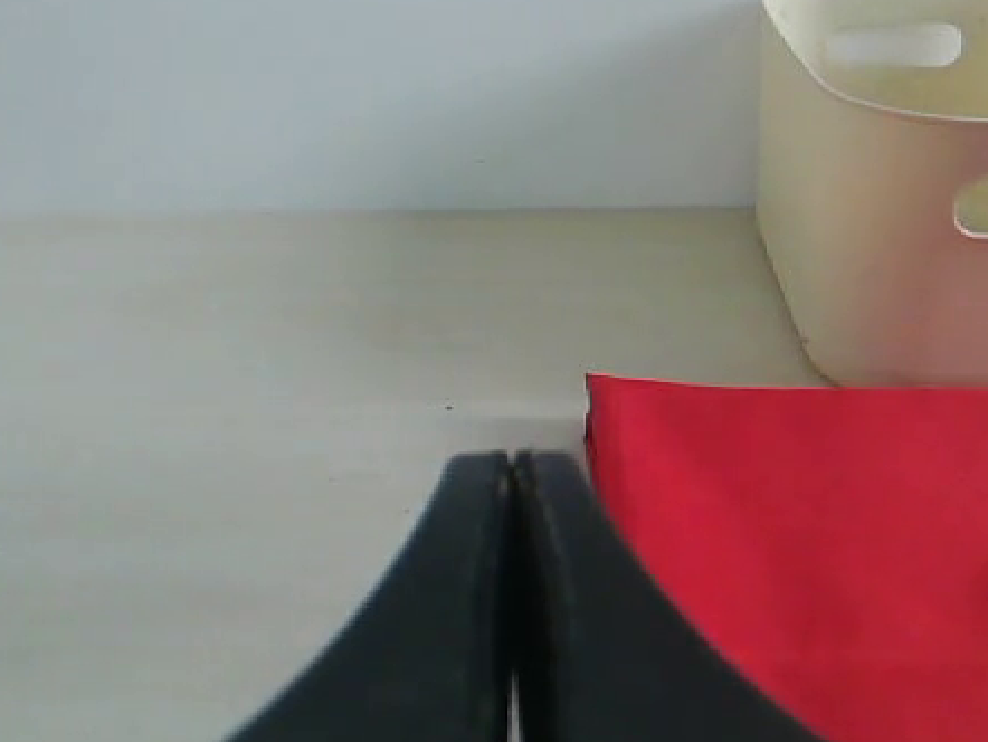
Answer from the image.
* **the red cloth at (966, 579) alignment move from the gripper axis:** right: 16 centimetres; down: 18 centimetres
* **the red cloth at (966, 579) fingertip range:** 33 centimetres
